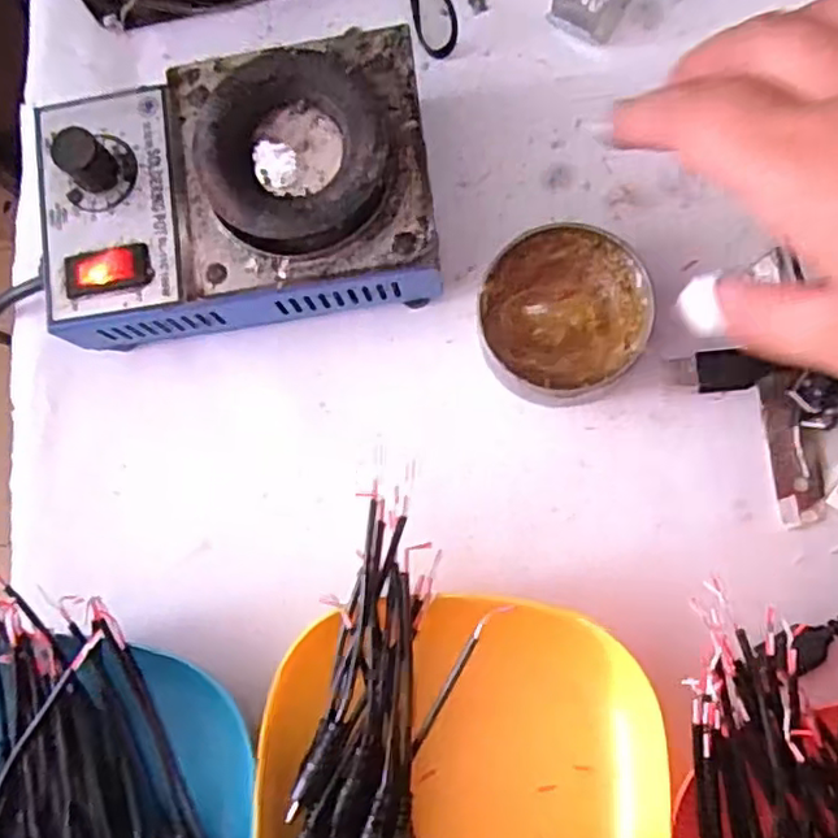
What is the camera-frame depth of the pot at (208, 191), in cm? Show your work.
Opposite edges: (40, 222), (428, 162)
True span across the view ≈ 15.2 cm
Apparent span = √((428 - 40)² + (222 - 162)²) = 393 px
Focal length ≈ 780 px
Distance from the camera = focal length · true span / apparent span = 780 · 15.2 / 393 = 30.2 cm
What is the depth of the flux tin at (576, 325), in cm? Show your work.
Opposite edges: (565, 222), (565, 405)
True span across the view ≈ 7.0 cm
Apparent span = 405 - 222 = 183 px
Distance from the camera = focal length · true span / apparent span = 780 · 7.0 / 183 = 29.8 cm
